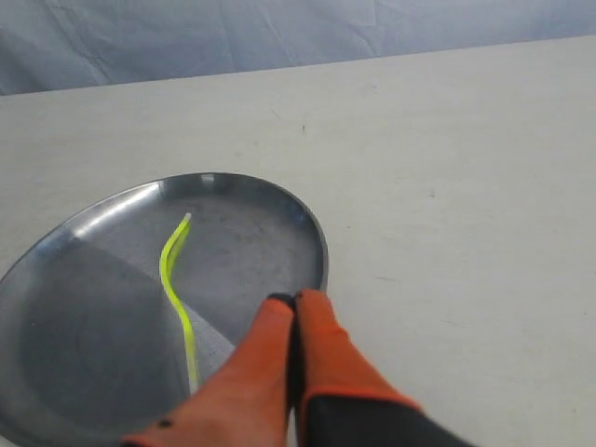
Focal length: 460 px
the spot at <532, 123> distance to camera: 0.454 m.
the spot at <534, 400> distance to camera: 0.251 m.
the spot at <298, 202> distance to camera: 0.377 m.
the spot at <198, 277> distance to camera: 0.357 m.
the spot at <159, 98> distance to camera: 0.636 m.
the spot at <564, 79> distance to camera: 0.509 m.
